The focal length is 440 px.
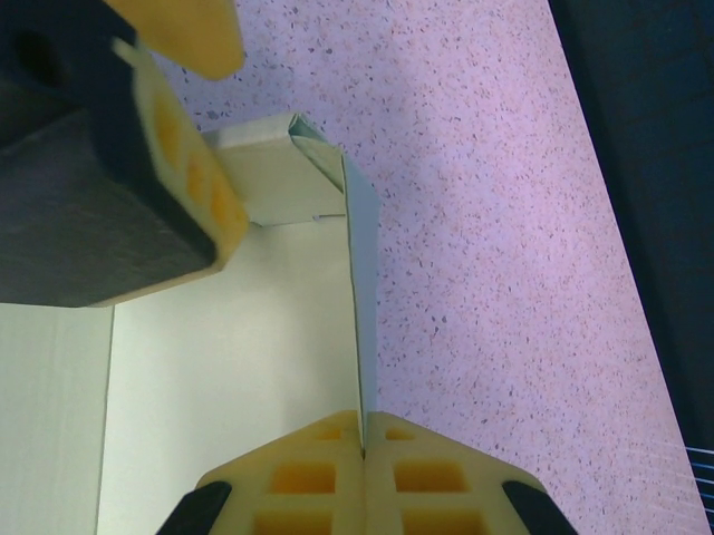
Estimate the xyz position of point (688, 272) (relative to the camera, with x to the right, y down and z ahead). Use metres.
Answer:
(0.309, 0.000, 0.404)

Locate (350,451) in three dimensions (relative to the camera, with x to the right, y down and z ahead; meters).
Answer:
(-0.001, 0.030, 0.073)

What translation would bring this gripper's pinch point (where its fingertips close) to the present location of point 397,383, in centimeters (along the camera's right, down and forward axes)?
(2.0, 2.8, 14.9)

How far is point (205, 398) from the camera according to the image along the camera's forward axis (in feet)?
0.493

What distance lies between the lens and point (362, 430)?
77 mm

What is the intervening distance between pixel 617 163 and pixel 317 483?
0.452 metres

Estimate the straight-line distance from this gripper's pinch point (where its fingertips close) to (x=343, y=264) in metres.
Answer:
0.065

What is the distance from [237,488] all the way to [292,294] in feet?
0.287

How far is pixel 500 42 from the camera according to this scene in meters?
0.342

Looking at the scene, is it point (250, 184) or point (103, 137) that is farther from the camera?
point (250, 184)

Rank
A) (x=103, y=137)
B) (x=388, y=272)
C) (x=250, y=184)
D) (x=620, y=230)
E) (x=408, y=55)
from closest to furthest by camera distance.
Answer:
(x=103, y=137) < (x=250, y=184) < (x=388, y=272) < (x=408, y=55) < (x=620, y=230)

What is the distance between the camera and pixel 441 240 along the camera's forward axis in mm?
276

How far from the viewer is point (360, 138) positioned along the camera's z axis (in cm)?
25.0

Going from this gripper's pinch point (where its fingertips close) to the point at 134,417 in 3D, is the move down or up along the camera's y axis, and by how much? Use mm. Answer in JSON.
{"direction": "down", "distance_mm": 18}

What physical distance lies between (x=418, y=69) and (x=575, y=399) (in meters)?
0.271

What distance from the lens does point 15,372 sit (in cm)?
15.0

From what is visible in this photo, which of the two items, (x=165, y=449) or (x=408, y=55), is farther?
(x=408, y=55)

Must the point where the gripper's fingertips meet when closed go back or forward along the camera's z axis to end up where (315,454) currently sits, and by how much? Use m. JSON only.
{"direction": "back", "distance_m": 0.020}

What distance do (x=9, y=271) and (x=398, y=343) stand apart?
0.197 metres

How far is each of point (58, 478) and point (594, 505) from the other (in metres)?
0.359

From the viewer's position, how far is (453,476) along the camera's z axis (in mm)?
71

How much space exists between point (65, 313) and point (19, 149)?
0.129 metres

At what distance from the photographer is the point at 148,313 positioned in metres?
0.160

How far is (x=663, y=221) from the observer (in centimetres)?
40.6

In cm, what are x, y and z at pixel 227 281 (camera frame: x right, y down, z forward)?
(-4.6, 0.3, 15.3)

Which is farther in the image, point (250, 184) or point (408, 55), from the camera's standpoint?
point (408, 55)

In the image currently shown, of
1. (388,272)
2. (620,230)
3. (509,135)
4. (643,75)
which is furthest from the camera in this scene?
(620,230)
